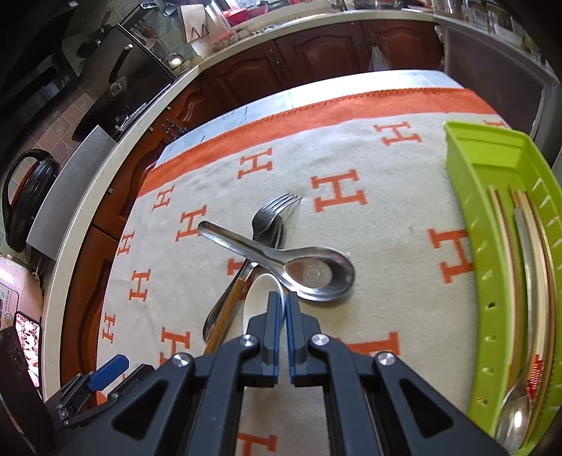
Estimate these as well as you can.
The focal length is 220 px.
| distance from camera to the spot at (419, 295) | 12.3 cm |
| dist the spot at (249, 414) to the spot at (182, 407) | 11.2 cm |
| sensor-to-spot at (182, 407) distance | 4.7 cm |
| the spot at (160, 211) observed depth | 29.7 cm |
| nearer item, the spot at (249, 414) vs the spot at (359, 206) | The spot at (249, 414) |
| camera range to the spot at (290, 288) | 15.7 cm |
| the spot at (184, 339) depth | 17.7 cm |
